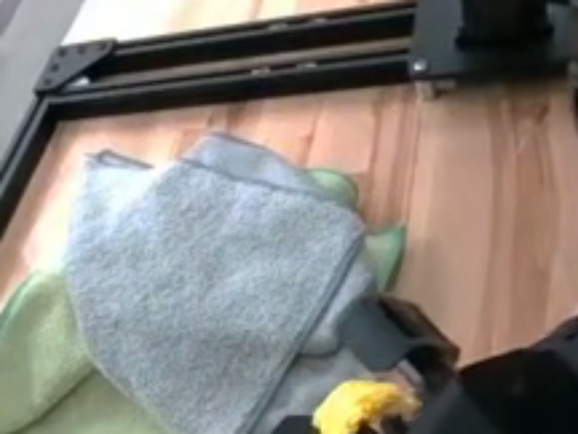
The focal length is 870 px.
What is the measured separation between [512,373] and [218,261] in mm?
286

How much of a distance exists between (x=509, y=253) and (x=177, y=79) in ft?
1.053

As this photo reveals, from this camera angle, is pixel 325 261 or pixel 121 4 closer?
pixel 325 261

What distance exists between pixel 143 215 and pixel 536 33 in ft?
0.953

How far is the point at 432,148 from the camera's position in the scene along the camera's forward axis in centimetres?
59.5

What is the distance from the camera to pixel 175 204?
0.555 meters

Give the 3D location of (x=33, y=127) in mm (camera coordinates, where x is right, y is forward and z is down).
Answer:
(-213, 725, -74)

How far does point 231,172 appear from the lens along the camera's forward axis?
1.882 ft

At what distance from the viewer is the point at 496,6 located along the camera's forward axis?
23.48 inches

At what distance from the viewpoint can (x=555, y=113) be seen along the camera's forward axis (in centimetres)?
58.4

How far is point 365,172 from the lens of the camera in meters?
0.596

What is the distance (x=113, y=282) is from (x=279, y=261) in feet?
0.326

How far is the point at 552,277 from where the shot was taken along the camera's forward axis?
494 millimetres

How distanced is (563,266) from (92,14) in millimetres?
528

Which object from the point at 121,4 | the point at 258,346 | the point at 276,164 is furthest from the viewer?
the point at 121,4

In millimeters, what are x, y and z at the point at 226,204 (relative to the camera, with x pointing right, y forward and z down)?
(-40, 552, -7)

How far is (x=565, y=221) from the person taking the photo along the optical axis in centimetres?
52.0

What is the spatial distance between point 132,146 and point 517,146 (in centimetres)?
29.5

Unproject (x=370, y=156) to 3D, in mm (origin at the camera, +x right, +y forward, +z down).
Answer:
(55, 605, -40)

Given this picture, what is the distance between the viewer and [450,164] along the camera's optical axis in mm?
579

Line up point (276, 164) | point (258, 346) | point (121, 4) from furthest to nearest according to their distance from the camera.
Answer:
point (121, 4) → point (276, 164) → point (258, 346)
